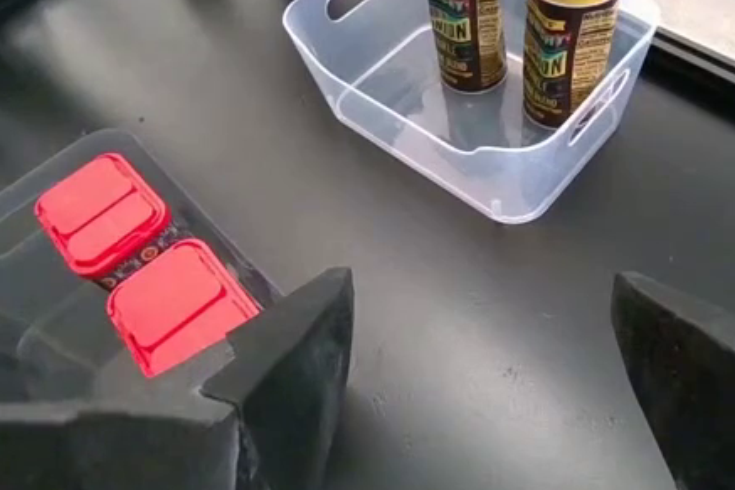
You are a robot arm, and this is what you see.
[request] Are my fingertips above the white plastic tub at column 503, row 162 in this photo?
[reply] No.
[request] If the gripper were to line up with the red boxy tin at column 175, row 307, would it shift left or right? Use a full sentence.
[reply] To center on the red boxy tin at column 175, row 307, the arm must translate left.
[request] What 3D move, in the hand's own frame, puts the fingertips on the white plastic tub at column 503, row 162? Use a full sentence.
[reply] In the gripper frame, the offset from the fingertips to the white plastic tub at column 503, row 162 is 2.4 centimeters to the right, 2.3 centimeters down and 16.3 centimeters forward.
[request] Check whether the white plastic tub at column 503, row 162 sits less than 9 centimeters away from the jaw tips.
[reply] No.
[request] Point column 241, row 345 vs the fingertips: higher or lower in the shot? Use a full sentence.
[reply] In the shot, point column 241, row 345 appears lower than the fingertips.
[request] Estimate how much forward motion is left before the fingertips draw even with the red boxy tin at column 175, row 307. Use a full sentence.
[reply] Along where the gripper points, the separation between its tips and the red boxy tin at column 175, row 307 is 9.8 centimeters.
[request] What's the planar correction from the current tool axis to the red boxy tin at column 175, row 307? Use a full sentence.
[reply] To line the gripper up with the red boxy tin at column 175, row 307 in its own frame, it should move 11.7 centimeters to the left and 6.5 centimeters down.
